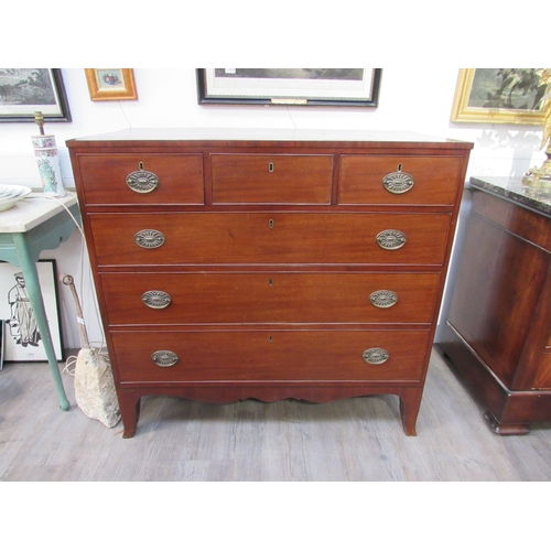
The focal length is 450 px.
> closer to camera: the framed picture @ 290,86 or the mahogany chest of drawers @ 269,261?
The mahogany chest of drawers
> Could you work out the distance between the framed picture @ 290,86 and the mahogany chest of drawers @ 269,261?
68 cm
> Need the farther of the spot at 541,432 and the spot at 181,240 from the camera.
The spot at 541,432
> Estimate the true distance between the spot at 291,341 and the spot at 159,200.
56 cm
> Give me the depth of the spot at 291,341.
137 cm
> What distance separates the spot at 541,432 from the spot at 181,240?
137 cm
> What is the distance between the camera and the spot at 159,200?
120 cm
